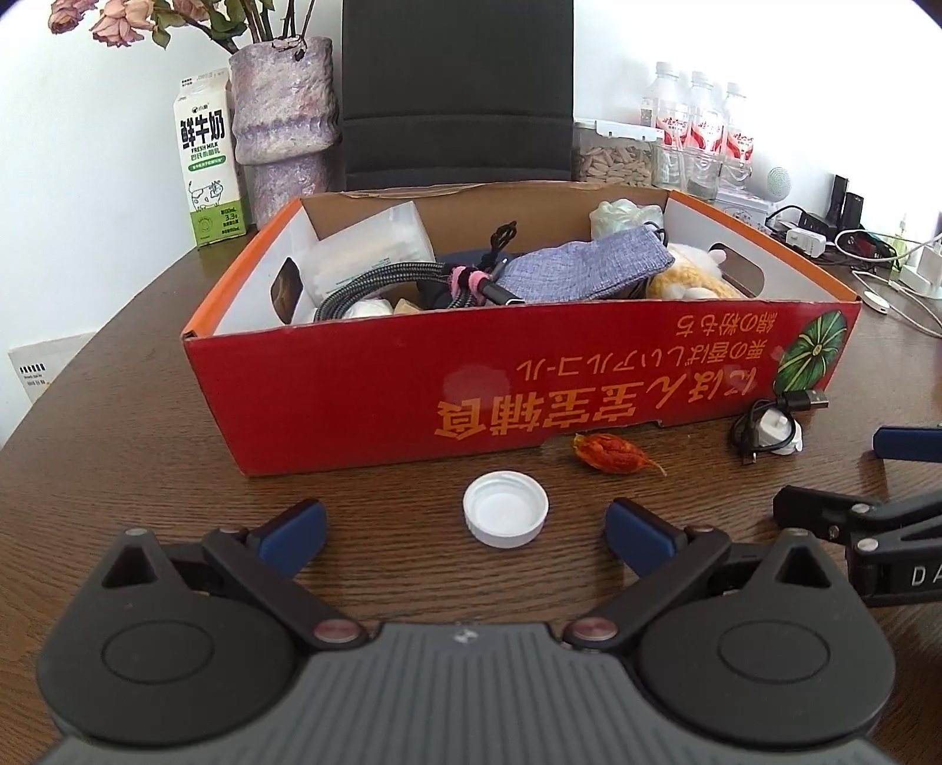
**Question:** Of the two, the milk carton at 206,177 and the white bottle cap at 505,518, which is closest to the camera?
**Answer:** the white bottle cap

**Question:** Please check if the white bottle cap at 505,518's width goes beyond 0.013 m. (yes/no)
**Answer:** yes

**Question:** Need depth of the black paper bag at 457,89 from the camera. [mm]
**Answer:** 394 mm

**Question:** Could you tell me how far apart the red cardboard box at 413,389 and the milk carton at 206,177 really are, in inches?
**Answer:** 19.5 in

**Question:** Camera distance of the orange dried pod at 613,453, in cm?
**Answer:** 17.0 cm

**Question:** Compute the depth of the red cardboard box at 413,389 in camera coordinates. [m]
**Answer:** 0.155 m

